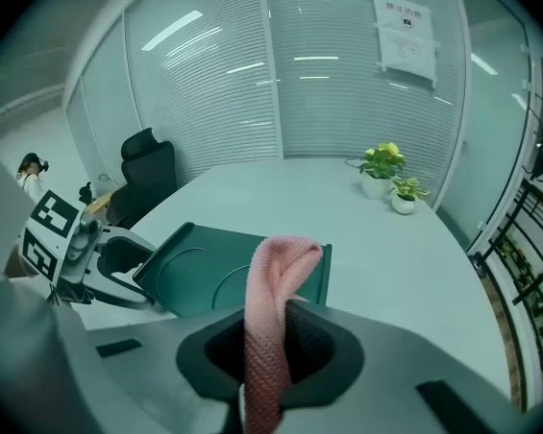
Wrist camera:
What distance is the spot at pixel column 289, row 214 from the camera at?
34.9 cm
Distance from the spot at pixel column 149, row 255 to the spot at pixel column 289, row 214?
29.3 cm
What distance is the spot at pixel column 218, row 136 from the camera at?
79.9 cm
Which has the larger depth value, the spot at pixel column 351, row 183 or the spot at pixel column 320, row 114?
The spot at pixel column 320, row 114
